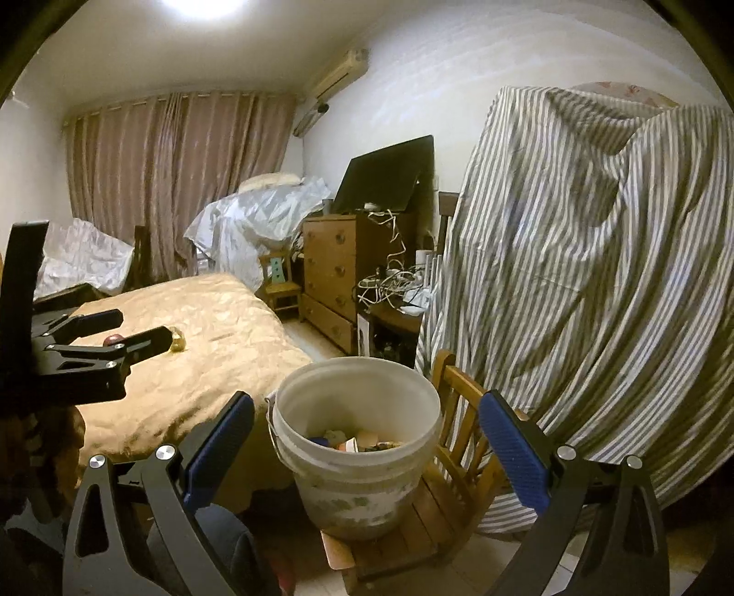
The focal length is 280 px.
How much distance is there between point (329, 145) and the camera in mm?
2288

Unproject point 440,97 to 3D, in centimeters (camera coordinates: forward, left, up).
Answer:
(122.8, -41.2, 121.8)

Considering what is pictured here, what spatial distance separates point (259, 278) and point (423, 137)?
5.380ft

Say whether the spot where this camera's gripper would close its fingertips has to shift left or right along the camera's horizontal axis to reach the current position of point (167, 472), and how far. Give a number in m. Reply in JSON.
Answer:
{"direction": "left", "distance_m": 0.061}

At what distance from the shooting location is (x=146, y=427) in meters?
0.327

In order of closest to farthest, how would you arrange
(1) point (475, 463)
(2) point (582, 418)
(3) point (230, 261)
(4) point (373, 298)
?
(1) point (475, 463) < (2) point (582, 418) < (4) point (373, 298) < (3) point (230, 261)

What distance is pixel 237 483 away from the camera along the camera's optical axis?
16.34 inches

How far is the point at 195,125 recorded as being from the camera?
1.987 meters

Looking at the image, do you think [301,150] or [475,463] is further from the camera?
[301,150]

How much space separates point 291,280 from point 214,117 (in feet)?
6.558

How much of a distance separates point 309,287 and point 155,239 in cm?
170.7

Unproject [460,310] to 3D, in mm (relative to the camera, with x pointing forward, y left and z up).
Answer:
(765, -259, 2)

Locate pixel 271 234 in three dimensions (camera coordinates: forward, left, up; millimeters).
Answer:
(2132, 783, 622)

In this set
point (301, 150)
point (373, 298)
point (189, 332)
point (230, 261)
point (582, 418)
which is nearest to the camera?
point (582, 418)

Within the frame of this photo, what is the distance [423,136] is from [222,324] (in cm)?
146.4

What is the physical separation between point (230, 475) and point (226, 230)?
2064 mm

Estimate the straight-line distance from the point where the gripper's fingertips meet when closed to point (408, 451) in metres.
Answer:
0.209

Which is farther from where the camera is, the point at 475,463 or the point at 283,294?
the point at 283,294

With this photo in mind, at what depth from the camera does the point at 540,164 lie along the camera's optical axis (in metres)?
0.571

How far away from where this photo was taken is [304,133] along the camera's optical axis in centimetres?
267.5

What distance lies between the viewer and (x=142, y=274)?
1975 mm

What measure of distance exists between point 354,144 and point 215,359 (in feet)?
6.653

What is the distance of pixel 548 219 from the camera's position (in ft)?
1.867

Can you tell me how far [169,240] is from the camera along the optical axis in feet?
7.189

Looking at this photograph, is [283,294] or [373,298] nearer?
[373,298]

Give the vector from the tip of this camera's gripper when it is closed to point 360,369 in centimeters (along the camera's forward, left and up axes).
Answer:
(36.7, 1.5, -6.9)

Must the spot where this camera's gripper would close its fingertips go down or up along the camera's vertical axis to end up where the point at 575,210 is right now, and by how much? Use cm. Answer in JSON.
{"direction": "up", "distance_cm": 28.0}
